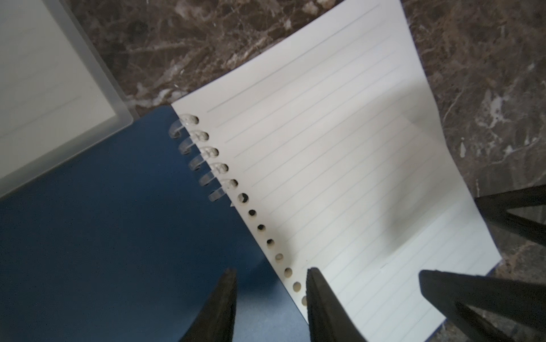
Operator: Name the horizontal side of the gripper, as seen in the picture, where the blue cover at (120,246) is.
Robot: left
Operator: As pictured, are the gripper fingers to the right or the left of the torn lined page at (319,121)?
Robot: left
